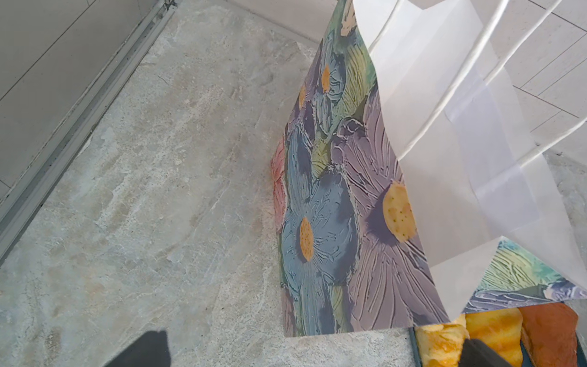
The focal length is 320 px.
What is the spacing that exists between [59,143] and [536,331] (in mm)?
651

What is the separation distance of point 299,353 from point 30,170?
0.378 m

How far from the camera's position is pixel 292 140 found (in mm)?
324

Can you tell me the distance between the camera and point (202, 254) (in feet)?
1.233

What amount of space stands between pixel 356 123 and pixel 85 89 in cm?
43.3

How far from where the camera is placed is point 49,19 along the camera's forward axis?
0.360m

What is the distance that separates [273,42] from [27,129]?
34.6cm

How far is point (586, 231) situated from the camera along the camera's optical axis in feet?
1.795

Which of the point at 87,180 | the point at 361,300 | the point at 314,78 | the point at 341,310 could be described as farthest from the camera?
the point at 87,180

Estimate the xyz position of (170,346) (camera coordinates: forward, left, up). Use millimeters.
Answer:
(338, 122, -152)

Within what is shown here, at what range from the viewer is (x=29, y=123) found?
1.271 feet

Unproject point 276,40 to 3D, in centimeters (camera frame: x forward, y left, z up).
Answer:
(53.0, 2.8, 22.7)

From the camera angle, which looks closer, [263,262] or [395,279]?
[395,279]

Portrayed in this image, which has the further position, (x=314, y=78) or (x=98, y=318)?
(x=98, y=318)

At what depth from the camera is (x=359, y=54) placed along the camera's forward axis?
18.2 centimetres

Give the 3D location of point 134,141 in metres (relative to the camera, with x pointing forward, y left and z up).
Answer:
(0.405, 0.195, 0.050)

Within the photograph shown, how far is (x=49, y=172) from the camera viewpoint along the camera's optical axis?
0.378 meters

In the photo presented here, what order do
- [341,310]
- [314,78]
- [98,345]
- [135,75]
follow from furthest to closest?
[135,75] → [98,345] → [314,78] → [341,310]

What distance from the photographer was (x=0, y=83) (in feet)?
1.094

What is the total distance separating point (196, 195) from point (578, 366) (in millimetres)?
574

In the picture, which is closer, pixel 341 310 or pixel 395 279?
pixel 395 279

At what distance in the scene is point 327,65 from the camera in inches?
8.92

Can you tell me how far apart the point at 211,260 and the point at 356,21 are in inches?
11.40
